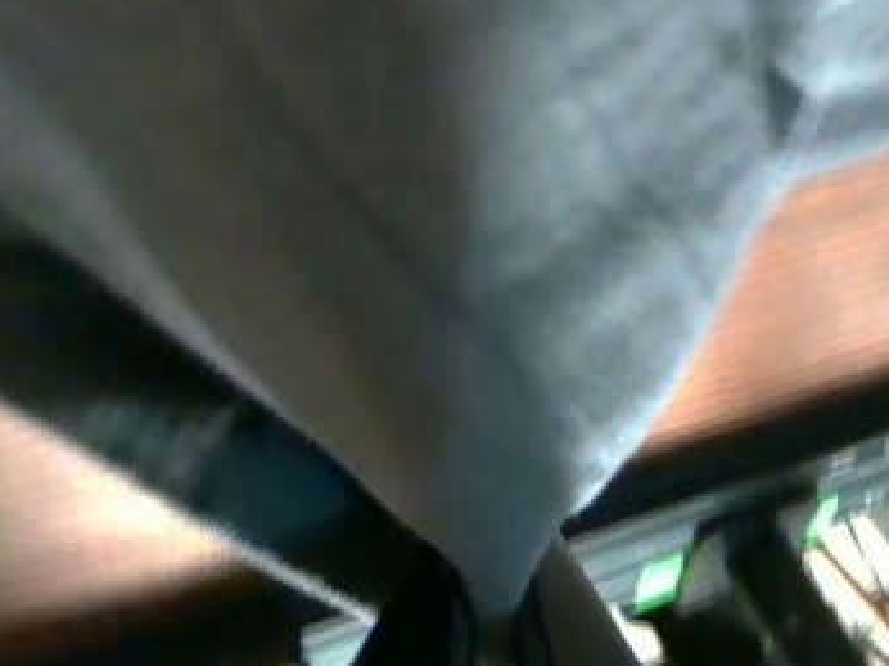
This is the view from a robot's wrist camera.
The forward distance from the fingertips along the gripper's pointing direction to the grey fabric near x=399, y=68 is 7.4 cm.
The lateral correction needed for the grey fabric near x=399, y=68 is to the left.
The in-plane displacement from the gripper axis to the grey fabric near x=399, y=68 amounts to 1.6 cm left and 3.9 cm up.
